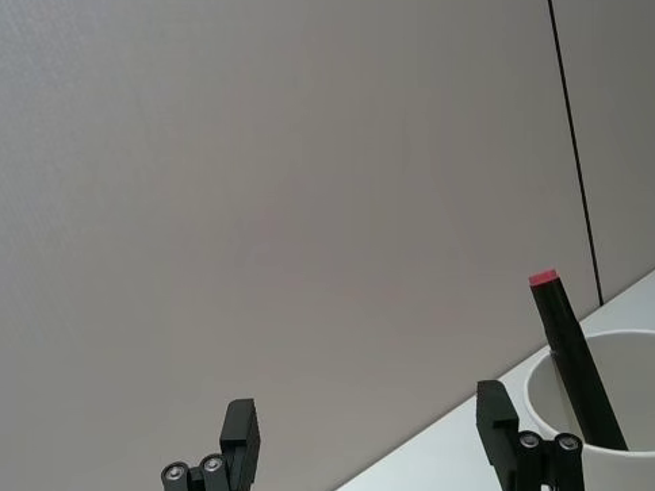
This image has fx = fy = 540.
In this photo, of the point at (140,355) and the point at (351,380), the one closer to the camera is the point at (140,355).
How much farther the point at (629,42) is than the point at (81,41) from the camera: 19.2 centimetres.
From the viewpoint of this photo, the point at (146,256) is 31.0 centimetres away.
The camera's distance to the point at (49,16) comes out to 27.0 centimetres.
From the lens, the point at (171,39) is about 29.7 centimetres away.
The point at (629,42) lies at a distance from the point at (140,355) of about 48.5 centimetres.
